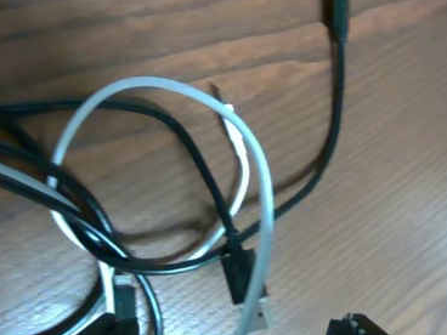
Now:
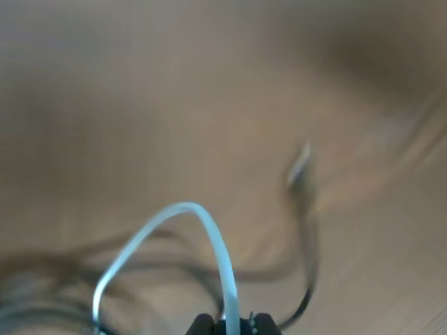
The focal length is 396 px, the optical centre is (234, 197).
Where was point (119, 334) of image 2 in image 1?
[77, 185]
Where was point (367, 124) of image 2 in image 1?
out of view
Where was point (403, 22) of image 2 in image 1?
out of view
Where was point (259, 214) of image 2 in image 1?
[284, 25]
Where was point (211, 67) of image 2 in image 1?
out of view
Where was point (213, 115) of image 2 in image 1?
out of view
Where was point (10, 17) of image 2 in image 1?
out of view
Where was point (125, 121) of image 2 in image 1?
out of view
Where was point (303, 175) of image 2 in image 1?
out of view
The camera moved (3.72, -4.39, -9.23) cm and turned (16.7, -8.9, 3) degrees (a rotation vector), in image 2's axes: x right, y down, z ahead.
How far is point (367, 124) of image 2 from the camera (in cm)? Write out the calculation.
In image 1: out of view, so can't triangulate
Depth by eye ≈ 37.3 cm
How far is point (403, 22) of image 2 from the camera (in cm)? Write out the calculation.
In image 1: out of view, so can't triangulate
Depth by eye ≈ 43.1 cm
